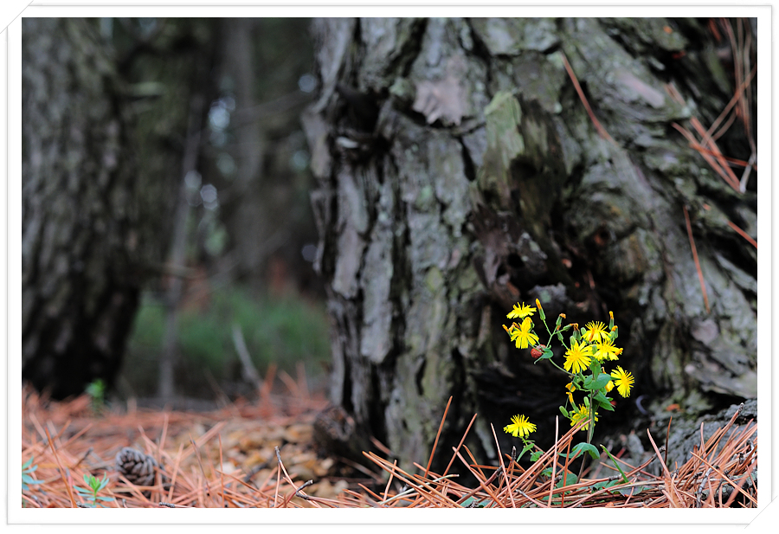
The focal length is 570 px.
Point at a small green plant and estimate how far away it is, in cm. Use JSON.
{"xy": [577, 368], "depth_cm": 41.7}
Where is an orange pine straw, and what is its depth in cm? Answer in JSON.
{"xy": [696, 259], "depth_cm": 57.1}
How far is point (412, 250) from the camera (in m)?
0.603
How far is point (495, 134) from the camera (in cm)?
54.4
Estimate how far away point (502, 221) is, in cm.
54.0
